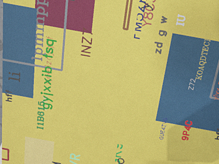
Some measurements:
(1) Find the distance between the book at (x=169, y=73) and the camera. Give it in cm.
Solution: ~12.8 cm
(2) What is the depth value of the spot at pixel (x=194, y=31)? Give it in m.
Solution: ~0.120 m
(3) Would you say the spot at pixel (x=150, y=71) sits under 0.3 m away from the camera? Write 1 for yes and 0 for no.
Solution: 1
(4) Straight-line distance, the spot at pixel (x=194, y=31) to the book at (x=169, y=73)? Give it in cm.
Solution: ~2.1 cm
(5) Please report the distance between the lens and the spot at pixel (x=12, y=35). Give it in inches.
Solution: ~5.3 in
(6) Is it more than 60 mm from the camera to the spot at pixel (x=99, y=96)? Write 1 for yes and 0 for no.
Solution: 1
